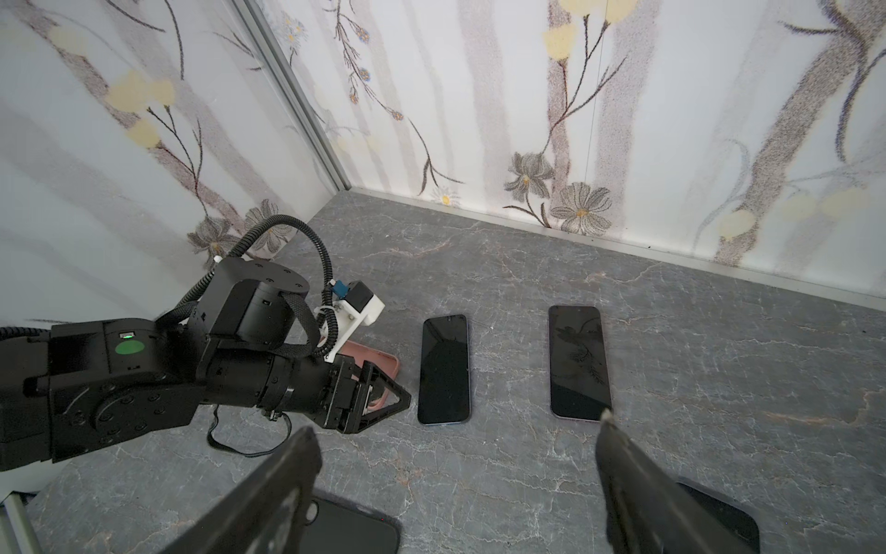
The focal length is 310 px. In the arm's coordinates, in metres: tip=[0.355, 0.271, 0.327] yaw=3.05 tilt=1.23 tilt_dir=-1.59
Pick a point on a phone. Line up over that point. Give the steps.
Phone: pixel (444, 382)
Going straight down, the gripper lands at: (521, 540)
Error right in the picture ≈ -0.077 m
Error up in the picture ≈ 0.159 m
Picture right, in the arm's axes = (cos(yaw), sin(yaw)) = (cos(3.05), sin(3.05)) = (-0.996, 0.091)
Picture up, in the arm's axes = (-sin(yaw), cos(yaw)) = (-0.091, -0.996)
Move = error right × picture right + error up × picture up = -0.077 × (-0.996, 0.091) + 0.159 × (-0.091, -0.996) = (0.062, -0.165) m
Goal = tip + move = (0.355, 0.271) + (0.062, -0.165) = (0.417, 0.106) m
Distance to move = √(0.062² + (-0.165)²) = 0.176 m
Already lined up (within 0.02 m)? 0.176 ≥ 0.02, so no
